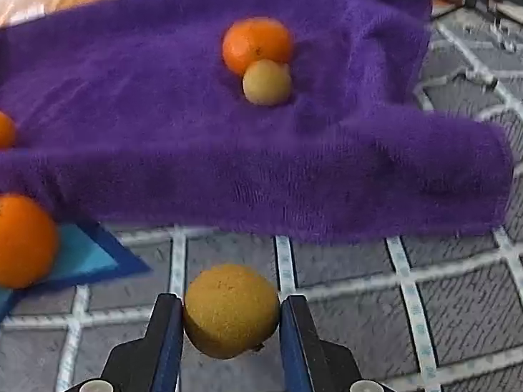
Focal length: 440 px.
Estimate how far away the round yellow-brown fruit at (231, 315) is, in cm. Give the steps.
Real span ≈ 2.6 cm
Opposite edges: (231, 264), (231, 358)
Span in the image = 358 − 264 = 94 px
Distance = focal length × real span / span in the image = 440 × 2.6 / 94 = 12.2 cm
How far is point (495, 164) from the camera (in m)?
0.140
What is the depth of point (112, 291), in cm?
17.2
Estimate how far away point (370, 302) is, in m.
0.144
